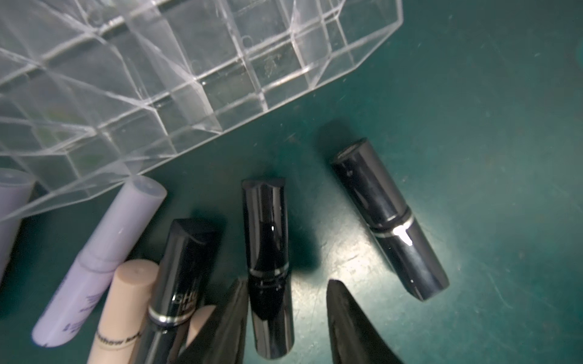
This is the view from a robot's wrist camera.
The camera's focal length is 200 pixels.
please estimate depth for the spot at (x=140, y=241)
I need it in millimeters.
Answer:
105
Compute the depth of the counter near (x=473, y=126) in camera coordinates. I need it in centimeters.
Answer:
10.4
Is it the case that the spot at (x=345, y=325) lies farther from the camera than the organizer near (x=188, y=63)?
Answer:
No.
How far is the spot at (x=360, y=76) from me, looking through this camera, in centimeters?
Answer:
9.8
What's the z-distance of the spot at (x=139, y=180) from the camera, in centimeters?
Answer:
9.4
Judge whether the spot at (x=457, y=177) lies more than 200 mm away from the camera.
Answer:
No.
